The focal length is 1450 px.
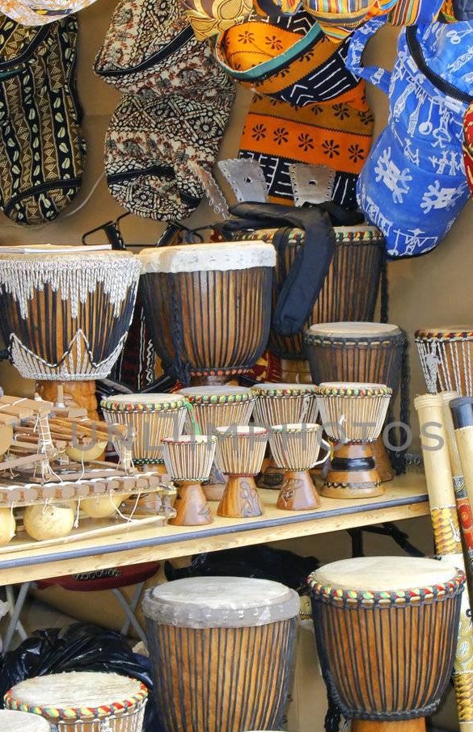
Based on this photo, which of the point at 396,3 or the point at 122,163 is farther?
the point at 122,163

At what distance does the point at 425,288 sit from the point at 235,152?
3.09ft

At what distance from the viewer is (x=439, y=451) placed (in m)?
4.21

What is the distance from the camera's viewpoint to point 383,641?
3810mm

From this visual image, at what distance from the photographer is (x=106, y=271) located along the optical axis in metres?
4.27

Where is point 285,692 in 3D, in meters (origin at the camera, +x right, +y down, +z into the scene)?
(0.13, 0.87, 3.83)

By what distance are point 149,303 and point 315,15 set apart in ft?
3.66

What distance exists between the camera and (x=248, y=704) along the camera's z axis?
372 centimetres

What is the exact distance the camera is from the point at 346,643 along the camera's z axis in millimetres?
3869

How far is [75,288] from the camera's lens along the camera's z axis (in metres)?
4.25

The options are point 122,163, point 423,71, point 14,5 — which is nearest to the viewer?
point 14,5

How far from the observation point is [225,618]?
3.64 m

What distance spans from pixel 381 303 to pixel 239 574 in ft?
3.37

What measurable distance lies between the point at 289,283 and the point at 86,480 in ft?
4.15

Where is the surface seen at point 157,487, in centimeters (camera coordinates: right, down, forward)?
(-20, 31, 375)

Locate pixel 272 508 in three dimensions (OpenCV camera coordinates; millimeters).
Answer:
(105, 410, 4168)

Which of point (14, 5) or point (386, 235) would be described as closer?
point (14, 5)

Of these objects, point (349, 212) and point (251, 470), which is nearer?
point (251, 470)

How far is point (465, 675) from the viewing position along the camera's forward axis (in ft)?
13.5

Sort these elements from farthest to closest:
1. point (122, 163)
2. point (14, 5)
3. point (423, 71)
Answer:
point (122, 163)
point (423, 71)
point (14, 5)

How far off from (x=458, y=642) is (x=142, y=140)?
226 centimetres

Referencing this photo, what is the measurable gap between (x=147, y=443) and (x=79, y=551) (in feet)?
1.70

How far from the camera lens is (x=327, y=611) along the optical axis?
389 cm
